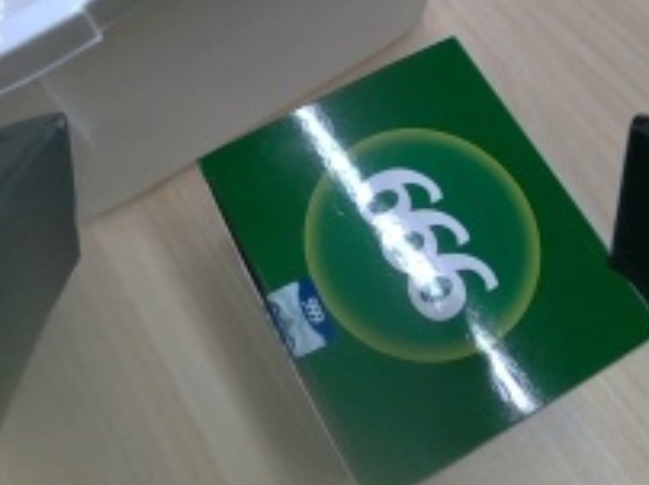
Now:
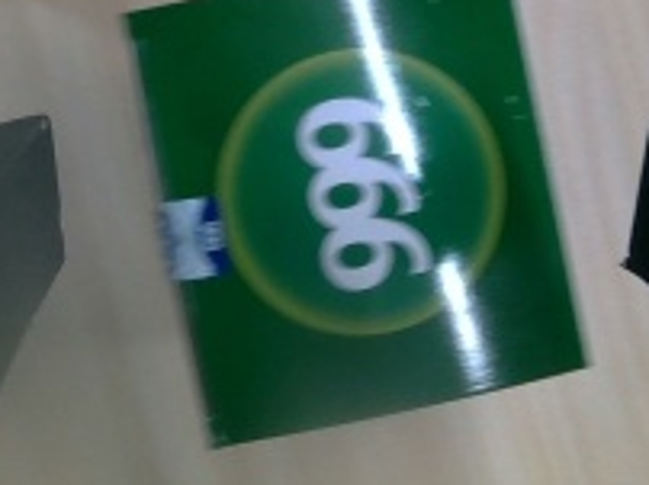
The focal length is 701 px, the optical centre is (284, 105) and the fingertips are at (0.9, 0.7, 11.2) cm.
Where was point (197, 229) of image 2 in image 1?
[301, 308]
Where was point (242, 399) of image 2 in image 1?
[374, 453]
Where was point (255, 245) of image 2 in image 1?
[352, 306]
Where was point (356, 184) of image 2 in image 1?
[417, 232]
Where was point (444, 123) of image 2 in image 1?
[470, 172]
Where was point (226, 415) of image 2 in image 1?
[365, 474]
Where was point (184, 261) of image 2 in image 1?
[298, 339]
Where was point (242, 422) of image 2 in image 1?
[379, 477]
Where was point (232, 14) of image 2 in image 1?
[277, 136]
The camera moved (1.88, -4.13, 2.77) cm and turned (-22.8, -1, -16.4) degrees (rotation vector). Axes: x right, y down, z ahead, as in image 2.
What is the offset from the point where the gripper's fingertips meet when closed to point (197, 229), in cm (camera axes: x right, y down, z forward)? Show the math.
In image 1: (301, 308)
Lens distortion: small
Corrected for the turn = (301, 308) rotated by (22.8, 1, 16.4) degrees = (296, 25)
Parallax in y = 25 − 229 = -204 px
Pixels from centre = 25 − 105 = -80 px
Depth = (focal length × move down − pixels from centre × move ahead) / parallax = (701 × (-4.13) − (-80) × 2.77) / (-204) = (-2895.13 − (-221.6)) / (-204) = -2673.53 / (-204) = 13.1 cm
Right of the camera = (x − centre x) × depth / focal length = (197 − 284) × 13.1 / 701 = -1.6 cm
Down from the camera = (y − centre y) × depth / focal length = (229 − 105) × 13.1 / 701 = 2.3 cm
Offset = (right, down, depth) − fingertips = (-1.6, 2.3, 13.1) − (0.9, 0.7, 11.2) = (-2.5, 1.6, 1.9) cm
Would the fingertips close on that exact spot? no
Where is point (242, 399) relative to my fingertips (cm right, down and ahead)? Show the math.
In image 1: (374, 453)
Lens distortion: small
Corrected for the turn = (374, 453) rotated by (22.8, 1, 16.4) degrees = (322, 164)
Parallax in y = 164 − 399 = -235 px
Pixels from centre = 164 − 105 = 59 px
Depth = (focal length × move down − pixels from centre × move ahead) / parallax = (701 × (-4.13) − 59 × 2.77) / (-235) = (-2895.13 − 163.43) / (-235) = -3058.56 / (-235) = 13.0 cm
Right of the camera = (x − centre x) × depth / focal length = (242 − 284) × 13.0 / 701 = -0.8 cm
Down from the camera = (y − centre y) × depth / focal length = (399 − 105) × 13.0 / 701 = 5.5 cm
Offset = (right, down, depth) − fingertips = (-0.8, 5.5, 13.0) − (0.9, 0.7, 11.2) = (-1.7, 4.8, 1.8) cm
Would the fingertips close on that exact spot? no
